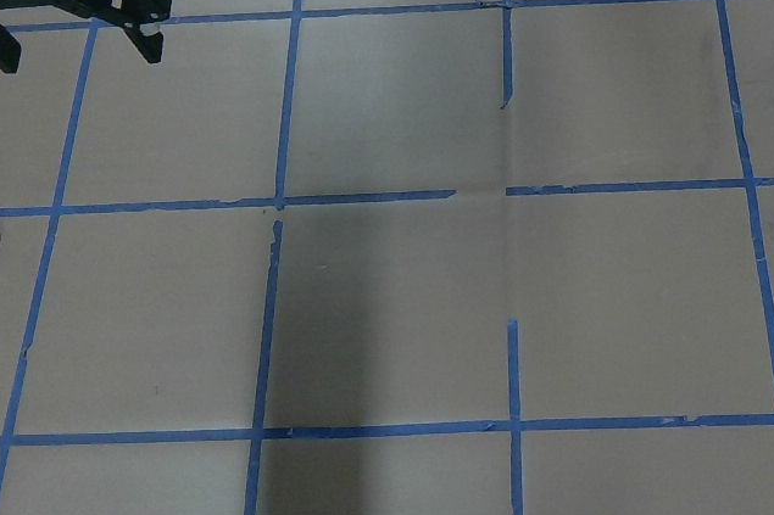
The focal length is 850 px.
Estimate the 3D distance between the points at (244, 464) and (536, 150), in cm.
42.2
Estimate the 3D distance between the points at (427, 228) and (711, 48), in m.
0.374
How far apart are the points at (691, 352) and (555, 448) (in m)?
0.158
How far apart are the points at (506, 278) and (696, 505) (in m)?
0.271
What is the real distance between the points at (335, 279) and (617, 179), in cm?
30.5
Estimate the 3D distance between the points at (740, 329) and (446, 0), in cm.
49.3
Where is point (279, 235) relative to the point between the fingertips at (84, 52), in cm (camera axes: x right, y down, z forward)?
3.9, 12.8, 33.7
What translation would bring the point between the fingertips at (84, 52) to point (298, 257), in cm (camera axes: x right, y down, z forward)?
6.0, 15.0, 32.8
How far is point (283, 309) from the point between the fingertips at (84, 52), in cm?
36.9
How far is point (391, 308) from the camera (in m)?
0.837
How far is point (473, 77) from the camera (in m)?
0.946
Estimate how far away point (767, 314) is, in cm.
81.6
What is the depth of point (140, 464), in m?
0.788
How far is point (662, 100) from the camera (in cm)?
91.6
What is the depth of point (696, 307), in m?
0.824
